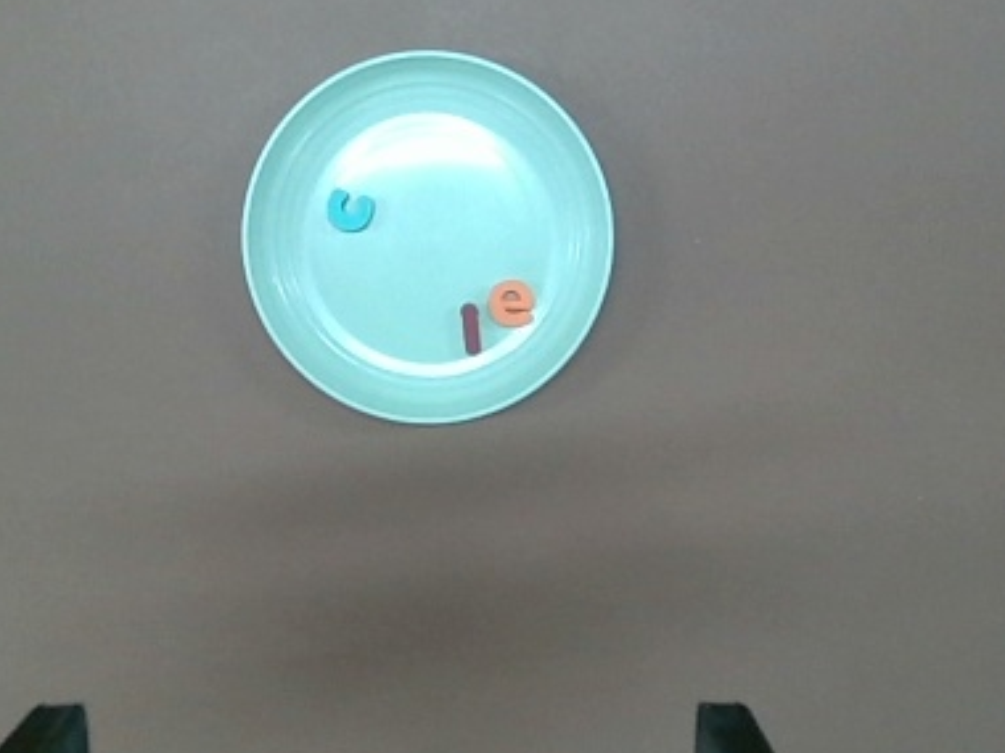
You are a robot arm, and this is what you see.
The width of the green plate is 7.7 in.
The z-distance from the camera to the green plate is 22.1 in.
